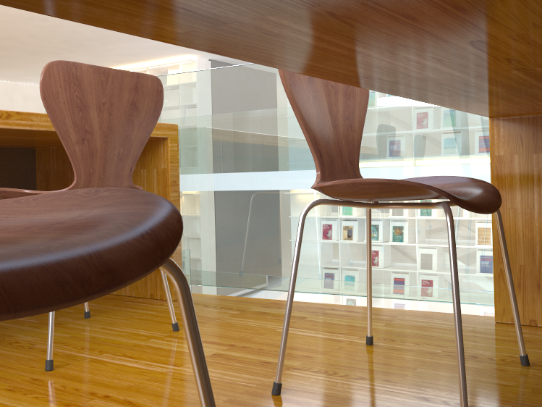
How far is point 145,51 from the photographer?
371 inches

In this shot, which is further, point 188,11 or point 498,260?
point 498,260

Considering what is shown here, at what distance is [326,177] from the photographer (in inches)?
51.3

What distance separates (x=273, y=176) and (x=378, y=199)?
985 millimetres

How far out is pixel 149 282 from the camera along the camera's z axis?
7.41 ft

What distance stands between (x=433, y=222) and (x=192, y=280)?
35.4 inches

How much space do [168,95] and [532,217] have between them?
51.8 inches

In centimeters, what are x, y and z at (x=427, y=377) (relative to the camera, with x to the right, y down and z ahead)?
(31, 35, 130)

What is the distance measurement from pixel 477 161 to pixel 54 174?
1602 millimetres

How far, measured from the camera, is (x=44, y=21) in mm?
7909

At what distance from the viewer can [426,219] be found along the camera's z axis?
1890mm

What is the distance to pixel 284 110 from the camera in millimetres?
2106

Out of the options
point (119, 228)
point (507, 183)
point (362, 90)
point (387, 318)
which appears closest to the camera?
point (119, 228)

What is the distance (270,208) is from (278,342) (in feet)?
2.05

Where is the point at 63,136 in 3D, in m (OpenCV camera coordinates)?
(-0.48, -0.16, 1.49)

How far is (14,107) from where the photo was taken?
11.9 meters

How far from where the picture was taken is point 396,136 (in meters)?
1.92

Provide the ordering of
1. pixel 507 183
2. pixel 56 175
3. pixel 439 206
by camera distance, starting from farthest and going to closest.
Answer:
pixel 56 175, pixel 507 183, pixel 439 206

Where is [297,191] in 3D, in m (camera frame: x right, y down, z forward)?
(0.09, -0.04, 2.10)

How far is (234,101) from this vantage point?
2198mm

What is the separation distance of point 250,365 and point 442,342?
484 mm

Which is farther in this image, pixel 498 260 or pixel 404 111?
pixel 404 111
